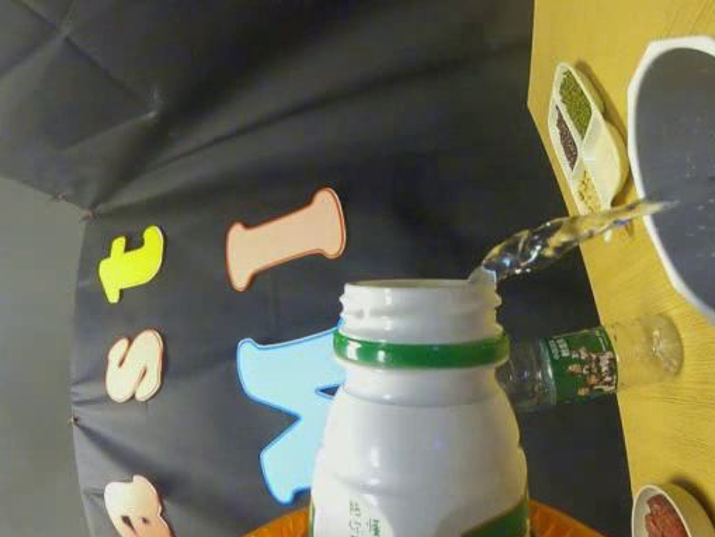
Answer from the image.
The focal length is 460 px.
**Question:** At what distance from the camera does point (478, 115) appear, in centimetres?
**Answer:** 82.2 centimetres

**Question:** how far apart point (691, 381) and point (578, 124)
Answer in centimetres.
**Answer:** 34.1 centimetres

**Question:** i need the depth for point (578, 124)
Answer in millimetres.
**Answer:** 459 millimetres

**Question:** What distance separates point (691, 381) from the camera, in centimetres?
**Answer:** 29.6 centimetres

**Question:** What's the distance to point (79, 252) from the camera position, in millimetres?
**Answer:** 1198 millimetres

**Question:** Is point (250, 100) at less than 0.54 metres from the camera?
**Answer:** No

